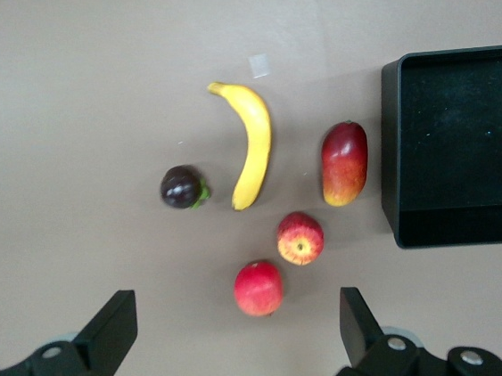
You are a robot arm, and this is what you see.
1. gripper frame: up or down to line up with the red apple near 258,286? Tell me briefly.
Move the gripper down.
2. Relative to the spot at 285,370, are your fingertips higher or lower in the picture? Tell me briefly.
The fingertips are higher in the picture.
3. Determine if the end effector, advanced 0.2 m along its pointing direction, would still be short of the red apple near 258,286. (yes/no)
yes
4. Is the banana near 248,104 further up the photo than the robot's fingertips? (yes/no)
Yes.
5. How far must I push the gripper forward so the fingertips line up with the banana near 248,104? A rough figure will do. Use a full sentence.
Along the tool axis, the banana near 248,104 sits beyond the tool tip by 31 cm.
